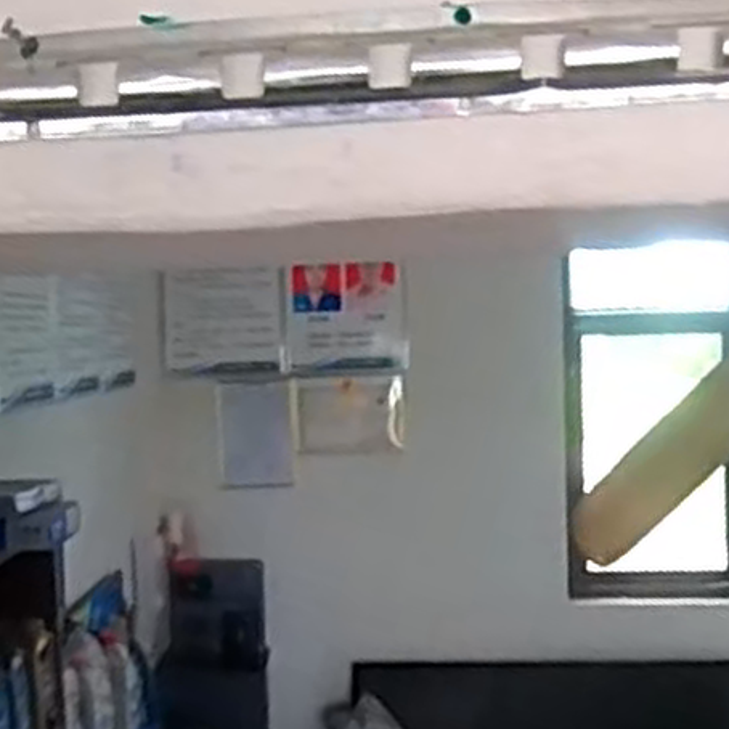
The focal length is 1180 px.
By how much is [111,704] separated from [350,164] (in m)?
2.406

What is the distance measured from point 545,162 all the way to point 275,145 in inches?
3.59

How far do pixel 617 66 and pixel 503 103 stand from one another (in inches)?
1.51

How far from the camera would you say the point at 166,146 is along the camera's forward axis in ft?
1.328

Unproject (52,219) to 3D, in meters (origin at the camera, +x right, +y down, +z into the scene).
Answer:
(-0.111, -0.052, 0.413)

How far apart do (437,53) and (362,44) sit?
0.026m

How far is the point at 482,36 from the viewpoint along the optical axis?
39.5 centimetres

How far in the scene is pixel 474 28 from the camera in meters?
0.395

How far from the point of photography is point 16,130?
1.330 ft

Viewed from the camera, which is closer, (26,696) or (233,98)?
(233,98)

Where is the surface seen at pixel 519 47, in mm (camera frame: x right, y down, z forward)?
(50, -104, 391)

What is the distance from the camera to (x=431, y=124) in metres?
0.401

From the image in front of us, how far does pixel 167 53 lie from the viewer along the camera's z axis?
396 millimetres

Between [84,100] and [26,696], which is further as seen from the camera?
[26,696]

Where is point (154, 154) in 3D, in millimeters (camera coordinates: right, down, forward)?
(-73, -73, 405)

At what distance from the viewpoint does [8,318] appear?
264.9cm

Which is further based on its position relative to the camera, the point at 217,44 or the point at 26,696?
the point at 26,696

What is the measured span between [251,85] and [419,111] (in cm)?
5.8

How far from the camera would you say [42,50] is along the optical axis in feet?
1.332

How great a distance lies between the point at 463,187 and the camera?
0.400 meters

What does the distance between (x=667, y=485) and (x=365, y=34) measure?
18.0cm
